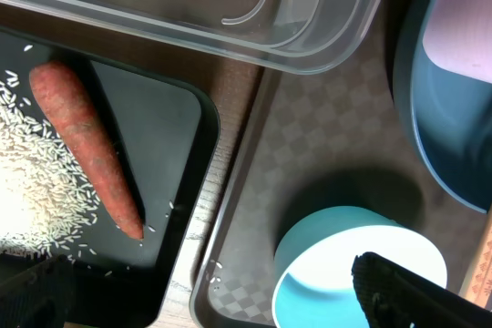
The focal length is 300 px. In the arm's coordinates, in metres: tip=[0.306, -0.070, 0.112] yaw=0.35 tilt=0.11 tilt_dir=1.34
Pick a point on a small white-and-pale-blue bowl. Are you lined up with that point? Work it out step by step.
Small white-and-pale-blue bowl: pixel (343, 231)
Going straight down, the gripper lands at: (201, 158)
Error right in the image ≈ 0.087 m
Error up in the image ≈ -0.036 m
Image right, in the arm's axes = (cos(yaw), sin(yaw)) = (cos(0.35), sin(0.35)) = (0.939, 0.343)
Image up, in the arm's axes = (-sin(yaw), cos(yaw)) = (-0.343, 0.939)
Move = error right × image right + error up × image up = 0.087 × (0.939, 0.343) + (-0.036) × (-0.343, 0.939) = (0.094, -0.004) m
Goal = tip + move = (0.306, -0.070) + (0.094, -0.004) = (0.400, -0.074) m
Distance to move = √(0.094² + (-0.004)²) = 0.094 m
Lined up (within 0.02 m)? 0.094 ≥ 0.02, so no
